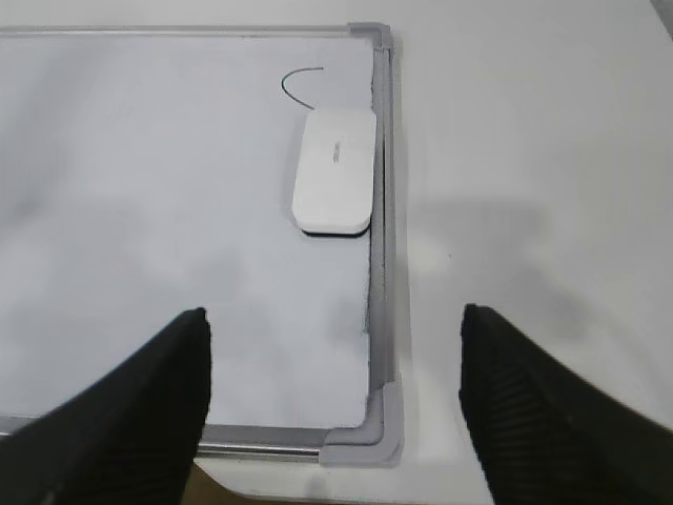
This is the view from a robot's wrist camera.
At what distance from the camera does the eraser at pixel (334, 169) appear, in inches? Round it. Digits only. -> 18
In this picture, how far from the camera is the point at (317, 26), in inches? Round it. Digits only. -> 23
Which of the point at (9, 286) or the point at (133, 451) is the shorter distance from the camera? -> point at (133, 451)
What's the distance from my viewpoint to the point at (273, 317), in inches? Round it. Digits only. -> 15
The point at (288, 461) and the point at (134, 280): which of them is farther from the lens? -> point at (134, 280)
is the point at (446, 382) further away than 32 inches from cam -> no
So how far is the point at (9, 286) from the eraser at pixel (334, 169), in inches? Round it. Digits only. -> 11
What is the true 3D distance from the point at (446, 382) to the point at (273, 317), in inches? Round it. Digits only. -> 5
